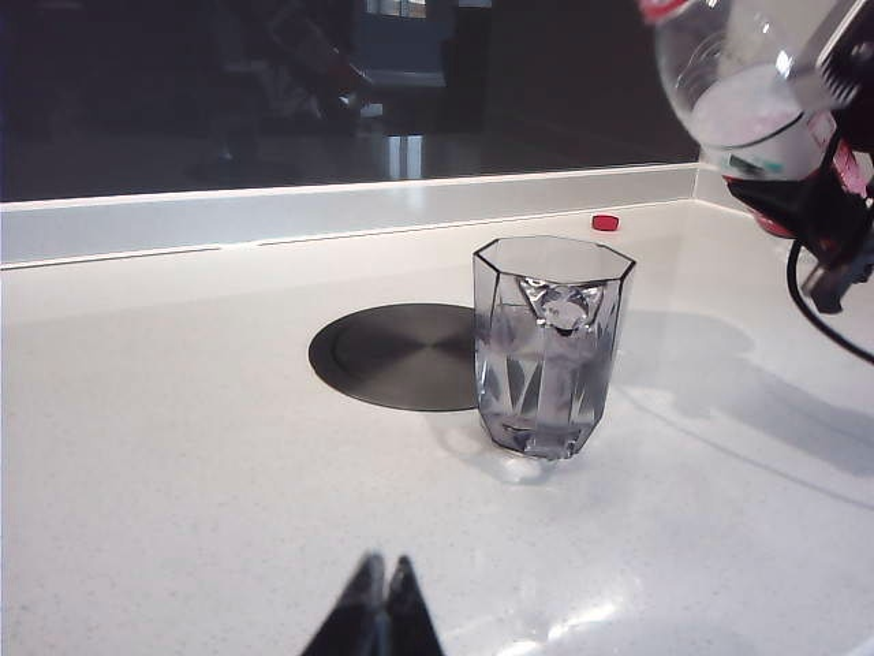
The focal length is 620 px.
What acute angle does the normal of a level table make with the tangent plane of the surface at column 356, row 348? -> ~90°
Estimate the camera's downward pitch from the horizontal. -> ~24°
